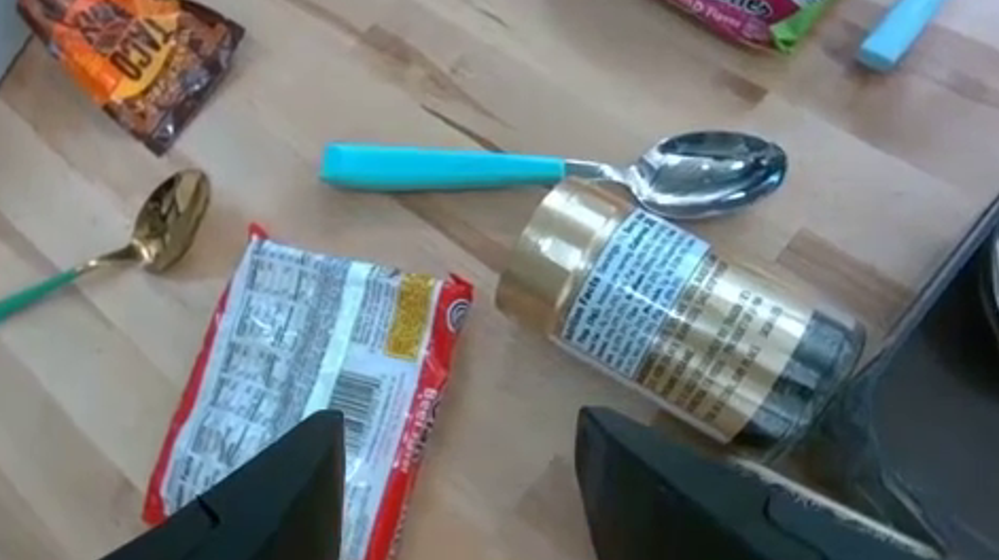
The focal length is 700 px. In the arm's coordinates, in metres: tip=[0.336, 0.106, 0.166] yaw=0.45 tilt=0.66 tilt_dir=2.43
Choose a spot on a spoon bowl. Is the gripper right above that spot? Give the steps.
Spoon bowl: pixel (711, 170)
Spot straight below the gripper: (569, 477)
Gap right in the picture ≈ 0.061 m
Gap up in the picture ≈ 0.117 m
Picture right, in the arm's axes = (cos(yaw), sin(yaw)) = (cos(0.45), sin(0.45)) = (0.900, 0.435)
Picture up, in the arm's axes = (-sin(yaw), cos(yaw)) = (-0.435, 0.900)
Move = gap right * picture right + gap up * picture up = 0.061 * (0.900, 0.435) + 0.117 * (-0.435, 0.900) = (0.004, 0.132) m
New position = tip + move = (0.336, 0.106) + (0.004, 0.132) = (0.340, 0.238) m
Distance to move = sqrt(0.004^2 + 0.132^2) = 0.132 m
Lined up (within 0.02 m)? 0.132 >= 0.02, so no
